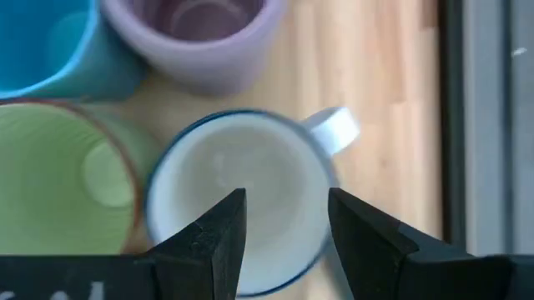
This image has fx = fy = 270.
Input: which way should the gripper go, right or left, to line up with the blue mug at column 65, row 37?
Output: left
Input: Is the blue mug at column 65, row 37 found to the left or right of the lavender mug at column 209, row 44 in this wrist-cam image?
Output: left
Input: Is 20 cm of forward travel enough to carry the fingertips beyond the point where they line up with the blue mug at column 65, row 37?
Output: yes
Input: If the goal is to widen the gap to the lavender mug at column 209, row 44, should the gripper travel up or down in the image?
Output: down
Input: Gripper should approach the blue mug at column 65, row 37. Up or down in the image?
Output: up
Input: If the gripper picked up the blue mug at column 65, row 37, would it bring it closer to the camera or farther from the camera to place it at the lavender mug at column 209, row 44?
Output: closer
